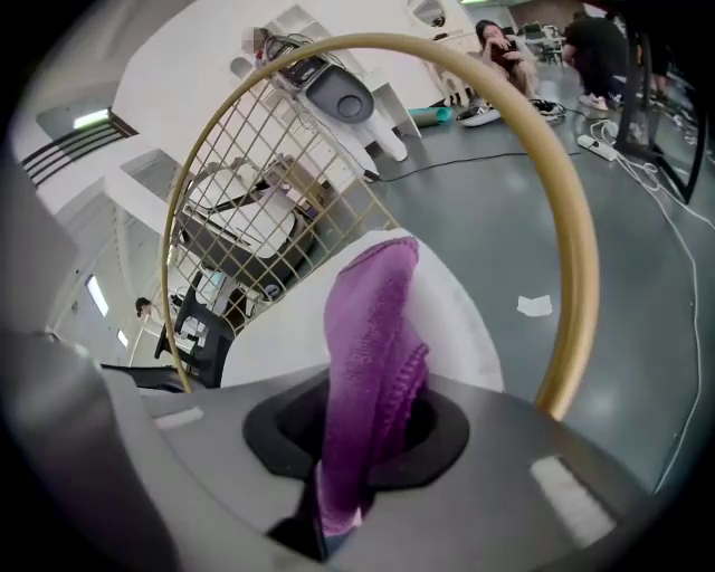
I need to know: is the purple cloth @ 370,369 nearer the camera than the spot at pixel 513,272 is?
Yes.
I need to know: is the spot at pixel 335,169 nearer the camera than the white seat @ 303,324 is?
No.
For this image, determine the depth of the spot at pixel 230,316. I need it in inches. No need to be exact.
22 in.
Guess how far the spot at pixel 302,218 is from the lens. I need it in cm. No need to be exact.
139 cm.
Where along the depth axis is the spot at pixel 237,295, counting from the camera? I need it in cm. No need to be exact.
66 cm.
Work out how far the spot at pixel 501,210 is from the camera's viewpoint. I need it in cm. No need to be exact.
54 cm.
